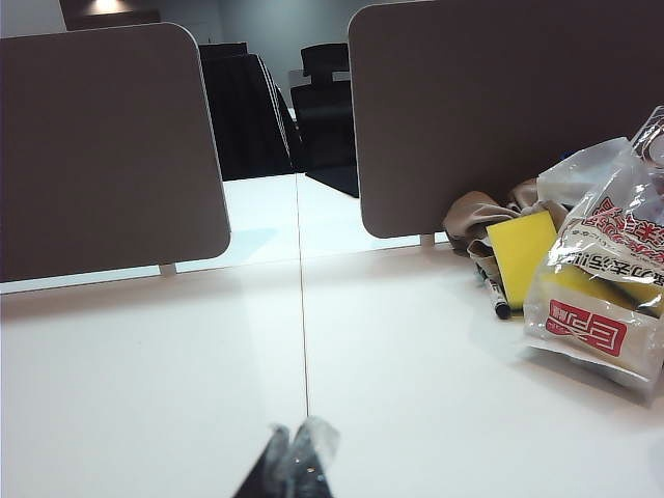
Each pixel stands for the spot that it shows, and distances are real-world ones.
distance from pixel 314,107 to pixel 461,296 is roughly 2.548 meters
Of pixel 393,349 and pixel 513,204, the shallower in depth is pixel 393,349.
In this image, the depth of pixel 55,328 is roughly 0.585 meters.
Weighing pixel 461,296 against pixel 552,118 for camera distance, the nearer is pixel 461,296.
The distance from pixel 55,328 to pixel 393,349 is 0.419 meters.
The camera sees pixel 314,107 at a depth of 2.926 meters.
